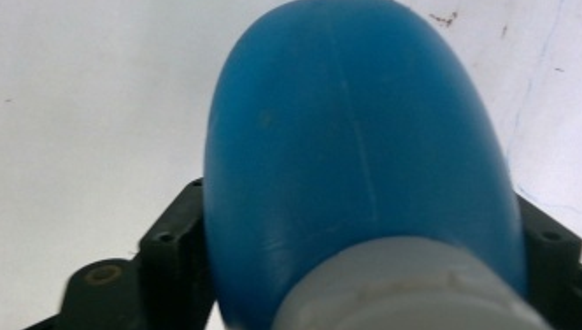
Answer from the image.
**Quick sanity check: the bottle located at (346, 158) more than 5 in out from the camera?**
Nope.

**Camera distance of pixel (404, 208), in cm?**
6.9 cm.

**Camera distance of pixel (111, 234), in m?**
0.232 m.

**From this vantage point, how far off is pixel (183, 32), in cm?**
20.7 cm.

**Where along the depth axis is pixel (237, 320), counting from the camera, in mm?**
73 mm.

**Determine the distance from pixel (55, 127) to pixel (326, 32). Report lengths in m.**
0.196 m.

